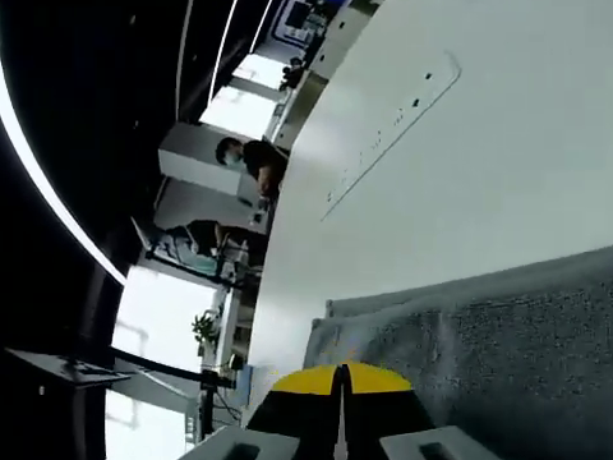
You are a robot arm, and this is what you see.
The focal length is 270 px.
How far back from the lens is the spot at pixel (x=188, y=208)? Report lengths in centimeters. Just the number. 443.7
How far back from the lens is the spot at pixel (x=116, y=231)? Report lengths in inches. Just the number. 133.9
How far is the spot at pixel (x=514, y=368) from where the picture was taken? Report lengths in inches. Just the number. 3.0
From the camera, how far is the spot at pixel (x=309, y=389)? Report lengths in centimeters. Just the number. 8.5
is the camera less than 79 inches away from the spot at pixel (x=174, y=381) Nope.
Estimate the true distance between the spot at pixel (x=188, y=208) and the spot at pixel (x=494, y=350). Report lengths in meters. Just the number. 4.881
